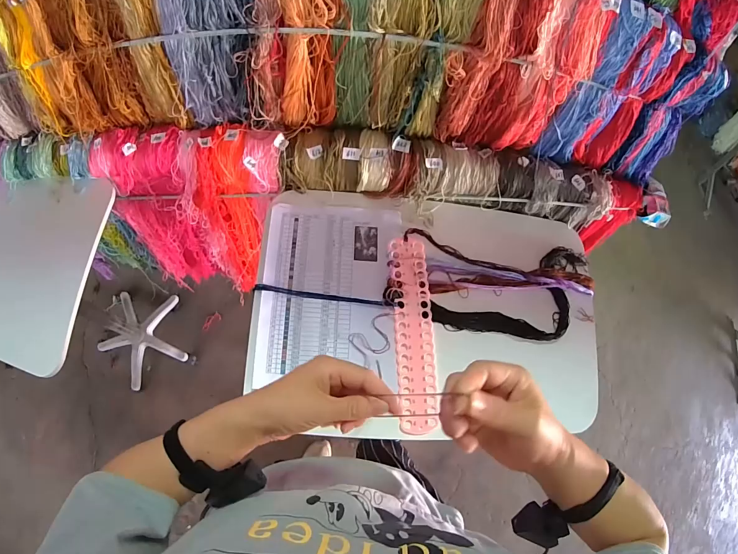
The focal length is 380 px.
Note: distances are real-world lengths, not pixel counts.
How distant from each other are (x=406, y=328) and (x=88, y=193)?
59.9 cm

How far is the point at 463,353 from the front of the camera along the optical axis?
1.844ft

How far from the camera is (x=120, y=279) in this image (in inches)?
51.95

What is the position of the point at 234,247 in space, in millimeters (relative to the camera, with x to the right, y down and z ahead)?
(-284, -66, 778)

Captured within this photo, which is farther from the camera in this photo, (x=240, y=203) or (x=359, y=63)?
(x=240, y=203)

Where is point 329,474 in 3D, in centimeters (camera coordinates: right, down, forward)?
(-4.6, 25.5, 44.6)

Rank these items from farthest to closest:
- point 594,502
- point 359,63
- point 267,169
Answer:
1. point 267,169
2. point 359,63
3. point 594,502

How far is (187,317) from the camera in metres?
1.349

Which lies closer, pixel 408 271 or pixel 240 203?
pixel 408 271

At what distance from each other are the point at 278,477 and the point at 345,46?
581 millimetres

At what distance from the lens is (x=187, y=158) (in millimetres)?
559

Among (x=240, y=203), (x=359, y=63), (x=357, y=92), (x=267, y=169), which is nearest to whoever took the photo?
(x=359, y=63)

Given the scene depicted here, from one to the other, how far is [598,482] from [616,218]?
1.881 feet

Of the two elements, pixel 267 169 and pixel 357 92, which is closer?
pixel 357 92

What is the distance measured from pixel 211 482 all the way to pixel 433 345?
0.365m

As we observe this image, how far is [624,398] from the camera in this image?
1.721m

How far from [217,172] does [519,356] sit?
57.1 cm

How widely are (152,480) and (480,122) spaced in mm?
624

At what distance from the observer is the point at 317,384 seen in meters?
0.321

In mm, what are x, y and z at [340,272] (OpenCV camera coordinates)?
(-43, -7, 581)

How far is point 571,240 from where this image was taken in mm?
675

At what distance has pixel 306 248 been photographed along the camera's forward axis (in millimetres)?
587

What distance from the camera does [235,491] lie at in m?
0.328
